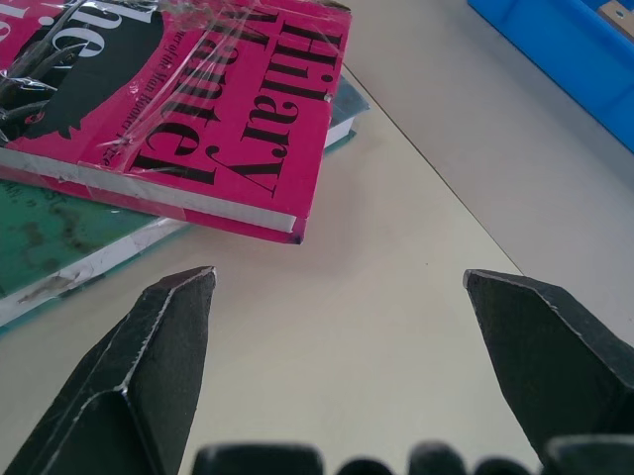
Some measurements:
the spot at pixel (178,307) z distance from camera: 8 cm
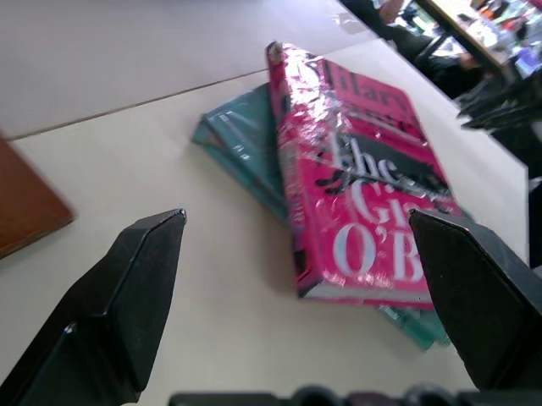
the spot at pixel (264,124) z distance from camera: 27 cm
